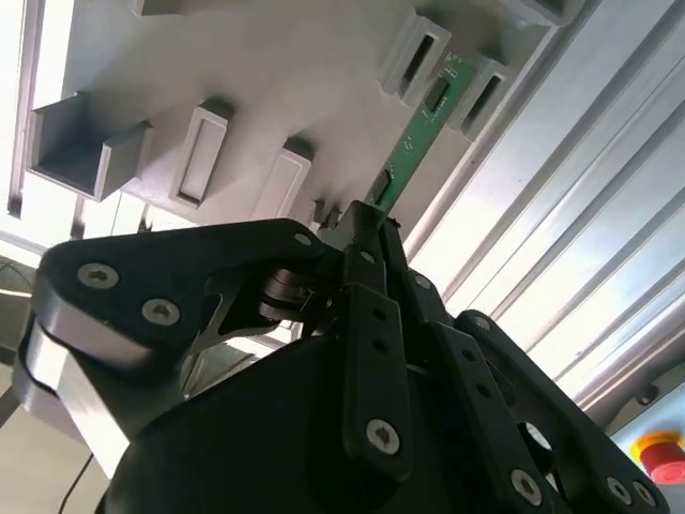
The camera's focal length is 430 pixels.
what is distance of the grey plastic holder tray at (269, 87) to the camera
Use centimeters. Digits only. 21.6
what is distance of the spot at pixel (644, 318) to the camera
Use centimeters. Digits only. 29.2
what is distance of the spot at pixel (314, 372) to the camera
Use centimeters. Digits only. 8.1
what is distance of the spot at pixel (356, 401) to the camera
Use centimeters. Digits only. 6.9
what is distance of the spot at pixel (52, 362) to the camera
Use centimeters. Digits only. 7.4
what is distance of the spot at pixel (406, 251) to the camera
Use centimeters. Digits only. 27.5
